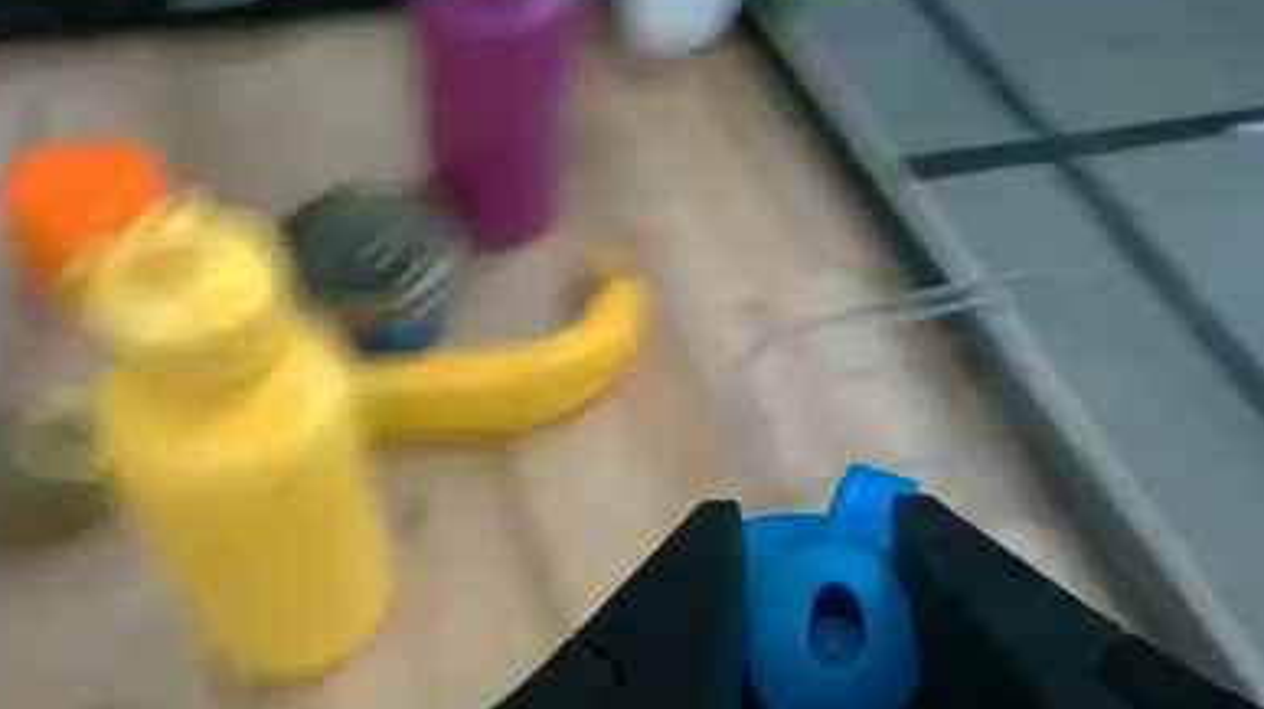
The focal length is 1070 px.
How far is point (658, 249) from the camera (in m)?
0.566
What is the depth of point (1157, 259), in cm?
198.4
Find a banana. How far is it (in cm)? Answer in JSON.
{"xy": [455, 396], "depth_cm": 44.9}
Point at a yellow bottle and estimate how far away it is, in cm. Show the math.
Pixel: (230, 423)
Opposite edges: (126, 498), (351, 386)
Span in pixels = √((351 - 126)² + (498 - 386)²) = 251 px
Actual span ≈ 7.1 cm
Depth = focal length · actual span / span in pixels = 1070 · 7.1 / 251 = 30.3 cm
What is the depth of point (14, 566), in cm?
40.2
